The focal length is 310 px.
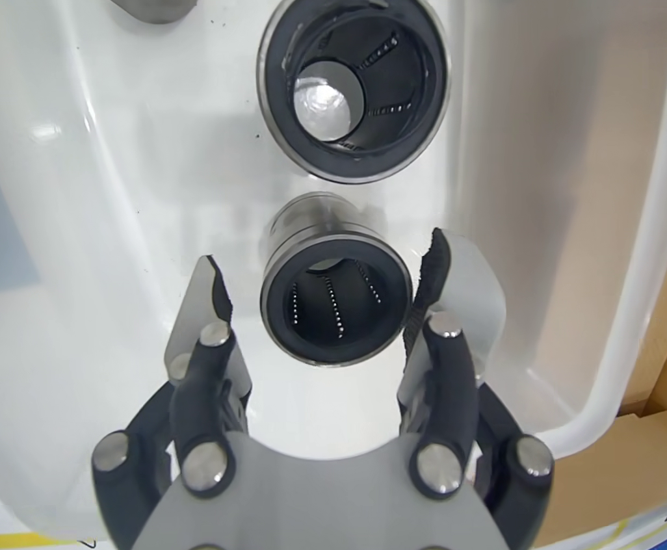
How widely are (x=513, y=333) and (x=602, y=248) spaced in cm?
6.0

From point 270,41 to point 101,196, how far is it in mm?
121

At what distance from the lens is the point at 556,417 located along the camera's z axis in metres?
0.11

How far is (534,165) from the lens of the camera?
0.372 ft

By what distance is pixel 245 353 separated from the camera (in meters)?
0.20

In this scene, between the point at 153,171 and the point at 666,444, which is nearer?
the point at 153,171

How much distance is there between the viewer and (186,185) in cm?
14.9

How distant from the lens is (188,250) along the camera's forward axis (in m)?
0.16

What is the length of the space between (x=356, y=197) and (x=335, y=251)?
0.07 meters

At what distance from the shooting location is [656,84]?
0.215 ft

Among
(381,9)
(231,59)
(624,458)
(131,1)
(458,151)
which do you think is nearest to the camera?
(381,9)

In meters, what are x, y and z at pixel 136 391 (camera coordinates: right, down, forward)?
(-0.119, 0.070, 0.190)

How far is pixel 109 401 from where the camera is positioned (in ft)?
0.62

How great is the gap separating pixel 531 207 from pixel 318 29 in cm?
10.0

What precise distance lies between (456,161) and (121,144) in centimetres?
16.1

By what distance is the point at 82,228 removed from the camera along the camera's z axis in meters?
0.15

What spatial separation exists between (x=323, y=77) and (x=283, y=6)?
0.232 feet

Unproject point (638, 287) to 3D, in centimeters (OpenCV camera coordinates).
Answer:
(8.5, 0.4, 8.2)

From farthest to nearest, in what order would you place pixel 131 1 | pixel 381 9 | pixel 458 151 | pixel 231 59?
pixel 458 151
pixel 231 59
pixel 131 1
pixel 381 9

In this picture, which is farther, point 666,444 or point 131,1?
point 666,444

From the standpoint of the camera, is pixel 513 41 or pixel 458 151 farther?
pixel 458 151

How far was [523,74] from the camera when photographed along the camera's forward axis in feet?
0.36

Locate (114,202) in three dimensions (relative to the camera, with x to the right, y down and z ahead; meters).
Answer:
(-0.106, -0.035, 0.146)
